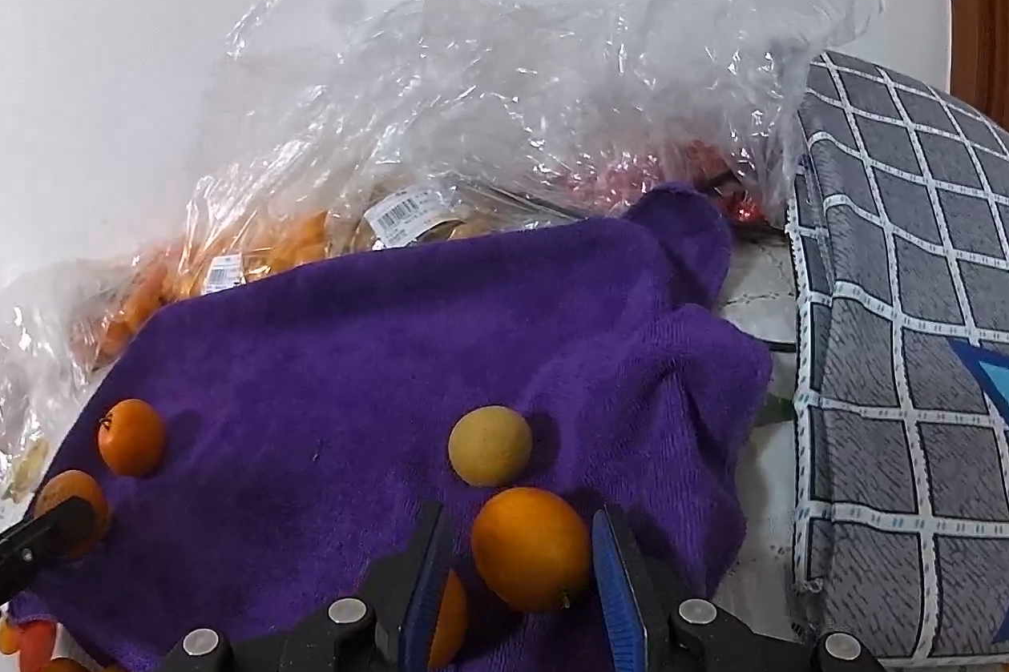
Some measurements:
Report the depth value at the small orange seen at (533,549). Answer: 117 mm
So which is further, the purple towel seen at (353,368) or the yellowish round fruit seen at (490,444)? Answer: the purple towel
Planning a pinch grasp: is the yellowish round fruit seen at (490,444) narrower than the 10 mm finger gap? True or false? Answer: false
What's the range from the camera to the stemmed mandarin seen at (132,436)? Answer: 198 mm
